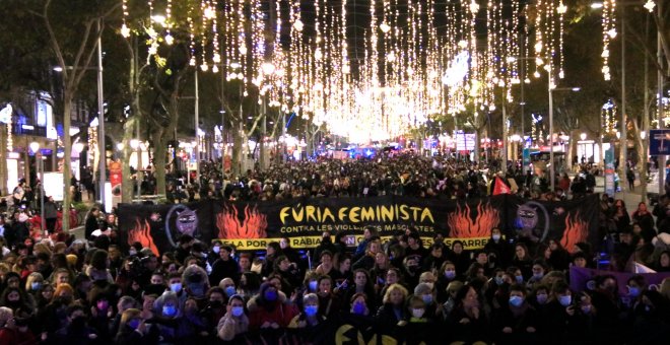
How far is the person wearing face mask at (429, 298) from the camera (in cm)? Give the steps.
Opposite edges: (422, 282), (432, 319)
Actual size: about 41.1 cm
Apparent size = sqrt((432 - 422)^2 + (319 - 282)^2) = 38 px
Focal length: about 890 px
Depth = focal length * actual size / apparent size = 890 * 41.1 / 38 = 962.6 cm
